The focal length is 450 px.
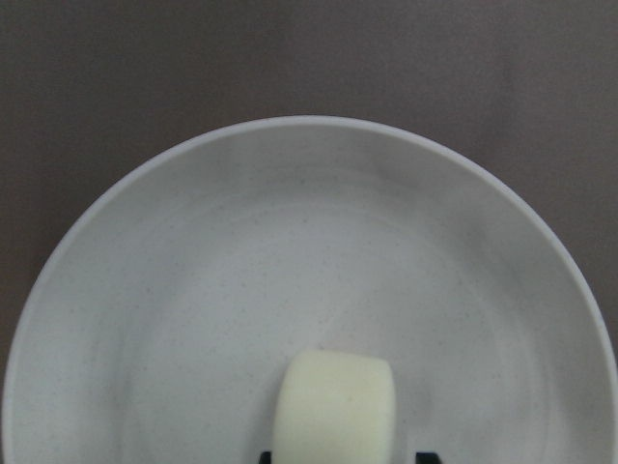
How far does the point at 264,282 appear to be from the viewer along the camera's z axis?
6.43 inches

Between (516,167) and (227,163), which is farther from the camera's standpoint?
(516,167)

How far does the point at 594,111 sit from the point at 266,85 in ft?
0.40

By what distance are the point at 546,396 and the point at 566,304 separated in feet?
0.12

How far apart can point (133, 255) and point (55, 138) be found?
60 mm

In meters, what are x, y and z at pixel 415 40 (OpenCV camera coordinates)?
(0.039, -0.071, 0.167)

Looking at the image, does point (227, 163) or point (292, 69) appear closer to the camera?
point (227, 163)

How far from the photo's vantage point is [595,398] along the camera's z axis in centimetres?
14.6

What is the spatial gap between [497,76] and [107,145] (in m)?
0.15

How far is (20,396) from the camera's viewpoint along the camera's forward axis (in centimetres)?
14.2

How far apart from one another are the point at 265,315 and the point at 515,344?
0.09 metres

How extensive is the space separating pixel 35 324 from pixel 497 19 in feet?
0.63

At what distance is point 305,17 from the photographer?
168mm

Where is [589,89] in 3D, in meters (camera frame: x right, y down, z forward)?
(0.104, -0.053, 0.166)

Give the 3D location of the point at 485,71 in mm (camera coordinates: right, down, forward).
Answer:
(65, -60, 167)

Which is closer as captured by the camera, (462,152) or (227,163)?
(227,163)

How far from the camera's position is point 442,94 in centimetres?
16.7

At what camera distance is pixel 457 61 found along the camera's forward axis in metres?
0.17

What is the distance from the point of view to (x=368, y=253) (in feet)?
0.53

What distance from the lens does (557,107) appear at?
0.545 ft

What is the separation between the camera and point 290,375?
139 mm
